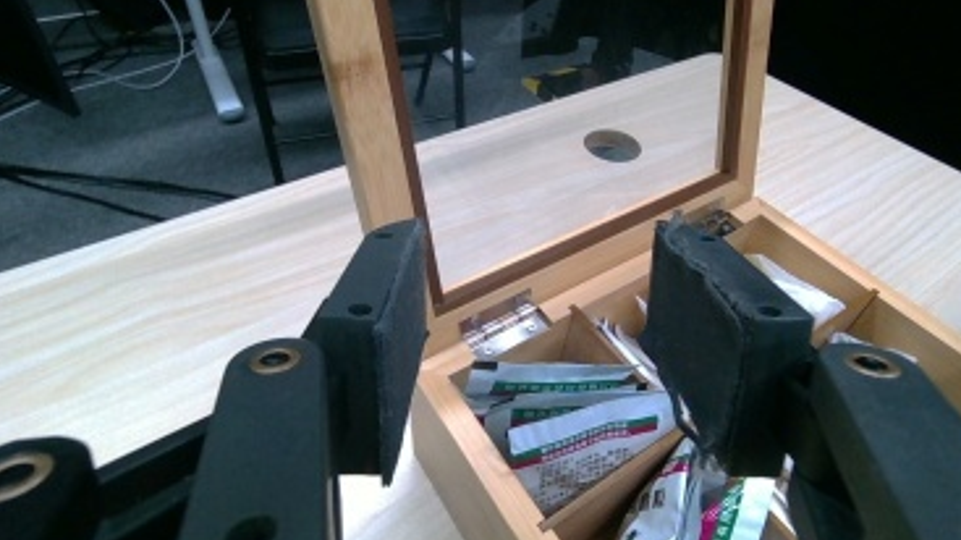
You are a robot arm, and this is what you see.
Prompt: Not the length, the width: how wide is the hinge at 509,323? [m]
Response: 0.018m

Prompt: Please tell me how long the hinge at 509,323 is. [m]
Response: 0.037m

